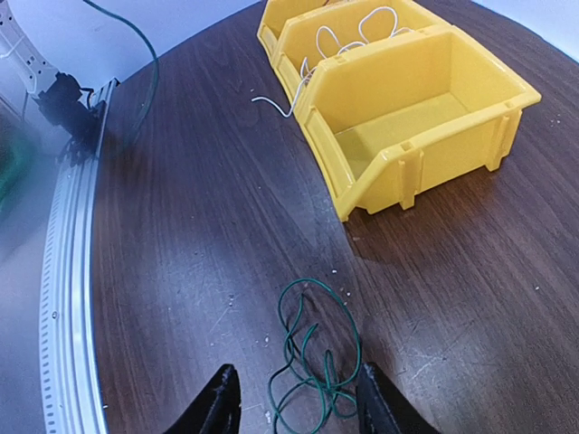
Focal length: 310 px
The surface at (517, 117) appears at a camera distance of 174 millimeters.
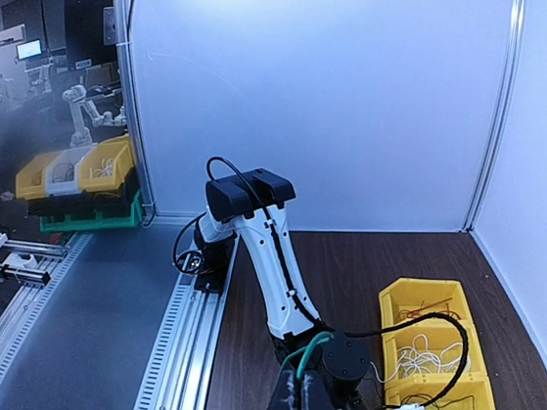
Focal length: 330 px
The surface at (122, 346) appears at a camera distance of 595 millimeters.
